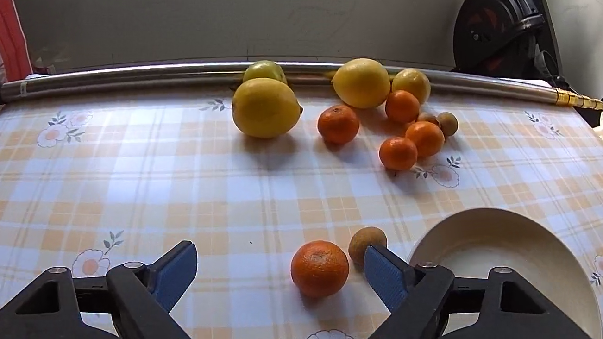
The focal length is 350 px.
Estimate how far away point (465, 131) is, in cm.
36.7
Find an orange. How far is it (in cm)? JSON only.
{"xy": [320, 267], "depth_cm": 20.7}
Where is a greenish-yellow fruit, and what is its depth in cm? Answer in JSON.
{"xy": [263, 69], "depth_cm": 34.5}
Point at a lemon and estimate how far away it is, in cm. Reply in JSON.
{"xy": [361, 83], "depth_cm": 34.9}
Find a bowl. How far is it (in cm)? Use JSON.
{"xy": [474, 240], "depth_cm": 24.9}
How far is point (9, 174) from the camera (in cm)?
27.0
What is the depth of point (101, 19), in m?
1.19
